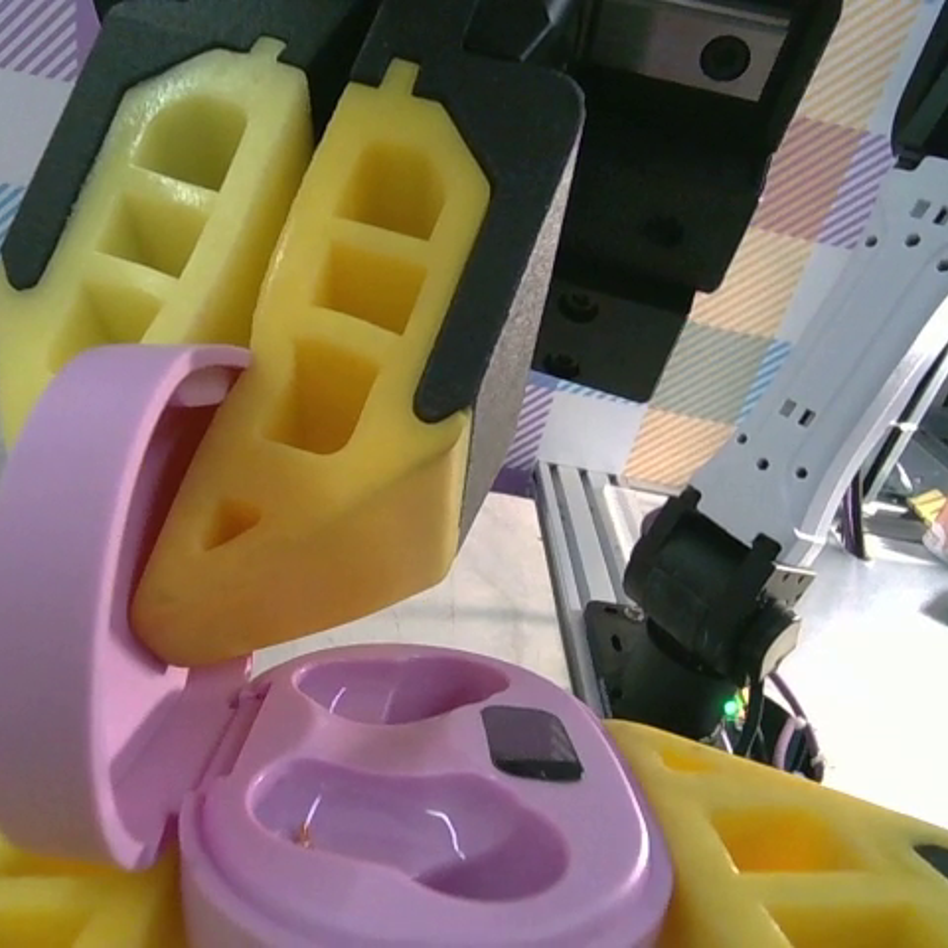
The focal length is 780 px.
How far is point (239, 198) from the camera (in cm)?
8.1
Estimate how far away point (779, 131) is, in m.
0.10
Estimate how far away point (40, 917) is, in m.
0.06
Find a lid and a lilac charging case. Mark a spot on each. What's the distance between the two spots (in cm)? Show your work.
Lid: at (91, 735), depth ≈ 5.2 cm
Lilac charging case: at (380, 794), depth ≈ 6.6 cm
Difference in the image plane ≈ 2.1 cm
Depth difference = 6.6 - 5.2 = 1.4 cm
Straight-line distance = √(difference in the image plane² + depth difference²) = √(2.1² + 1.4²) = 2.5 cm
